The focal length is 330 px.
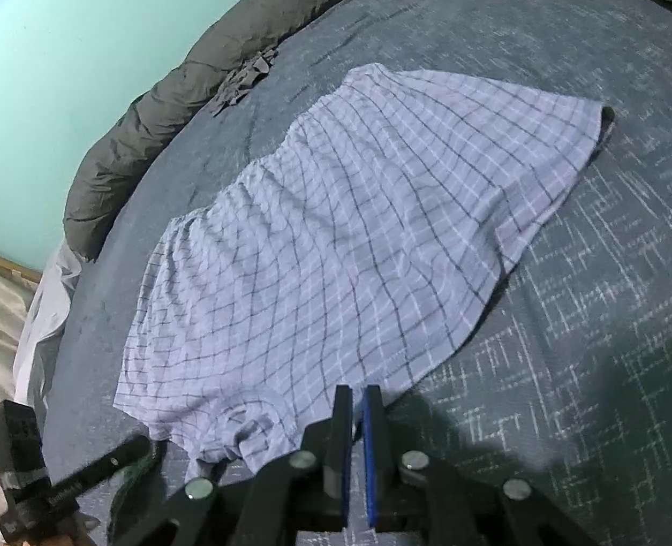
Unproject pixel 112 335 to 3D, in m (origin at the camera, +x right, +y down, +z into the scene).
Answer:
(-0.350, 0.085, 0.423)

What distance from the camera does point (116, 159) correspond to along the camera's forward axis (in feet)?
2.54

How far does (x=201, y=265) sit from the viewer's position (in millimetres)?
274

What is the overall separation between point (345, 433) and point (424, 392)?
1.86 inches

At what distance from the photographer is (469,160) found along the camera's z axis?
0.522 ft

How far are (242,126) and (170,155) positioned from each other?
0.38 metres

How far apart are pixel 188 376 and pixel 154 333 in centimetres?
9.7

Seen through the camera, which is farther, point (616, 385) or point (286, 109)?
point (286, 109)

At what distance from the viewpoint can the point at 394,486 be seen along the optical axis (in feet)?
0.22

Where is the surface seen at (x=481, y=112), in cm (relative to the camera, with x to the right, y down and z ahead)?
(8.5, -10.0, 16.9)

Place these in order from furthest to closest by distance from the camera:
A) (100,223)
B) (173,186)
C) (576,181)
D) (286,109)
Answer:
1. (100,223)
2. (173,186)
3. (286,109)
4. (576,181)

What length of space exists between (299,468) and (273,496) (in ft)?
0.04

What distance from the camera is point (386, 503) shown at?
6.2 centimetres

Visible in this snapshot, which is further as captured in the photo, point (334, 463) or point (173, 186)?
point (173, 186)

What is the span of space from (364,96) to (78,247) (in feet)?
3.43

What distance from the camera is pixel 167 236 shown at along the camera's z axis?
15.06 inches

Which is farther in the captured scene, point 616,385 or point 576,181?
point 576,181

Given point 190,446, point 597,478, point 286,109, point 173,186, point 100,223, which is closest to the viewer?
point 597,478

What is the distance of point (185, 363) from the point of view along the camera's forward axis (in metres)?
0.23

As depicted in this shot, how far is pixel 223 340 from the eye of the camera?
213 millimetres

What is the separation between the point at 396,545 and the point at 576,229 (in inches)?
5.71

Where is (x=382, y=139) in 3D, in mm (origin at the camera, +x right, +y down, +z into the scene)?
(30, -91, 210)

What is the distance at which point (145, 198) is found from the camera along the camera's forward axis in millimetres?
669
